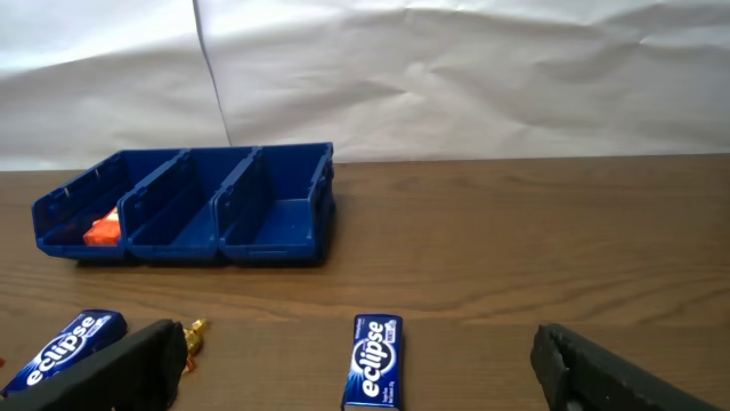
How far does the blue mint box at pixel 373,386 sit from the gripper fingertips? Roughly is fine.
16 cm

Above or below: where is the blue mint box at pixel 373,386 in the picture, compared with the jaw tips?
below

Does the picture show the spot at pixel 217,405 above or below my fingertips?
below

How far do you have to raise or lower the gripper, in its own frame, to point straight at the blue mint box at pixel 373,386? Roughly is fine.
14 cm down

